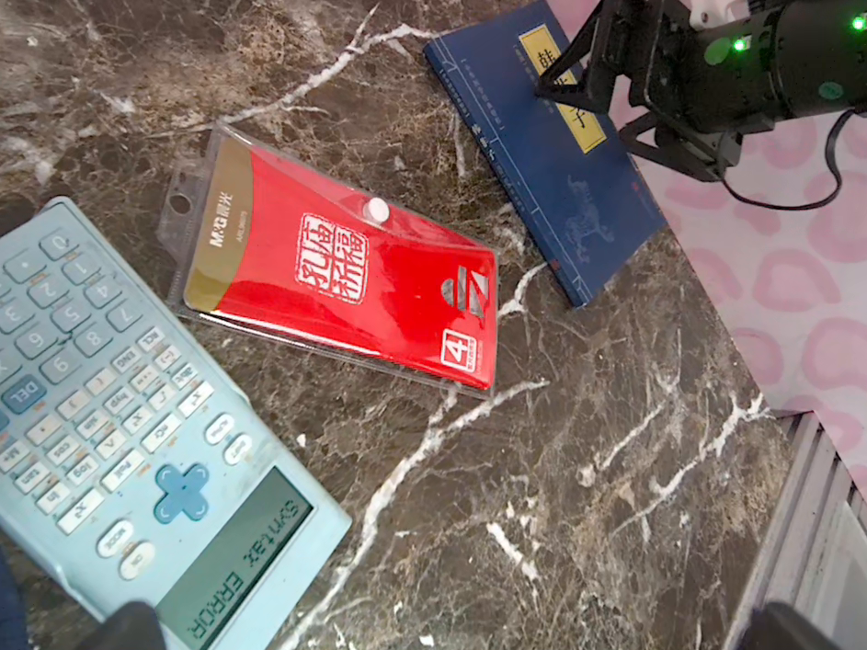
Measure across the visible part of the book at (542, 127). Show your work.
Physical span ~ 18.2 cm
Edge pixels: (481, 23), (623, 264)
Apparent span = sqrt((623 - 481)**2 + (264 - 23)**2) = 280 px
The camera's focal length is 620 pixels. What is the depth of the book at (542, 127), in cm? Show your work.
Depth = focal length * physical span / apparent span = 620 * 18.2 / 280 = 40.3 cm
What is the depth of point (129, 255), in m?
0.25
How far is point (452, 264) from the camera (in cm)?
33.9
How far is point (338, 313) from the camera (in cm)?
28.8
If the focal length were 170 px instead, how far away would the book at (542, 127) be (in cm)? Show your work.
Depth = focal length * physical span / apparent span = 170 * 18.2 / 280 = 11.1 cm
